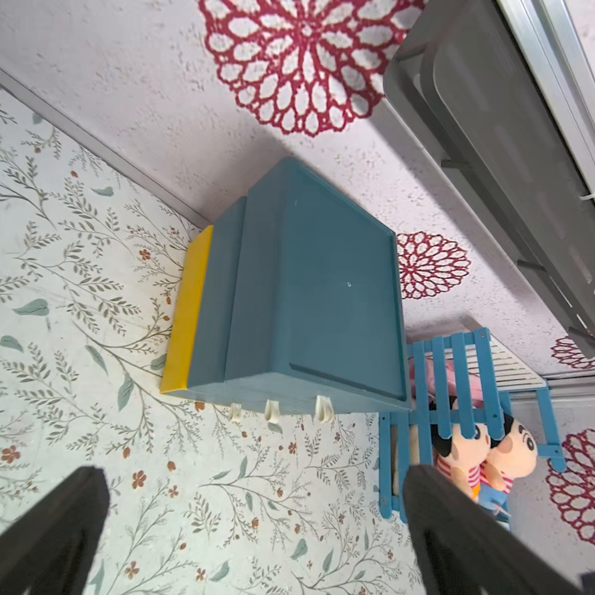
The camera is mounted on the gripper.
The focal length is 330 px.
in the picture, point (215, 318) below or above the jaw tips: above
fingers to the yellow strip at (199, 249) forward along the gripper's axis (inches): 14.0
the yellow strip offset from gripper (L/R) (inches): 3.3 to the left
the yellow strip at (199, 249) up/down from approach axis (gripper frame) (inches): 2.4 down
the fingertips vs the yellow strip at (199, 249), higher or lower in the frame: lower
